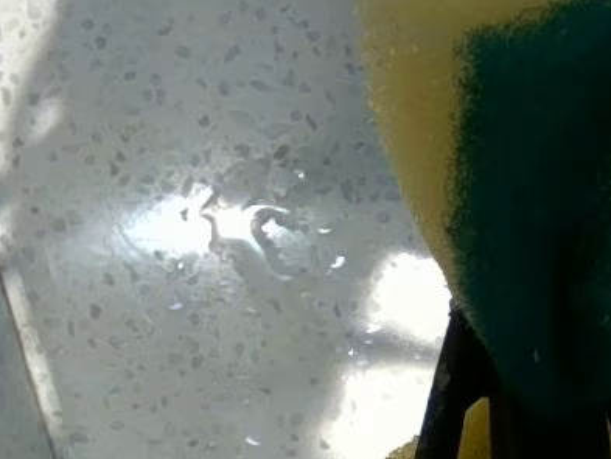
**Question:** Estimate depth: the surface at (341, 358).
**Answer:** Approximately 0.280 m.

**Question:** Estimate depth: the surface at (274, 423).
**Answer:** Approximately 0.285 m.

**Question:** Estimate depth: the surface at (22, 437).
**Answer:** Approximately 0.270 m.

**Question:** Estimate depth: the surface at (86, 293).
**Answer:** Approximately 0.281 m.

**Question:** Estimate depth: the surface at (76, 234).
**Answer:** Approximately 0.278 m.

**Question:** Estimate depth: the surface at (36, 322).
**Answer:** Approximately 0.283 m.

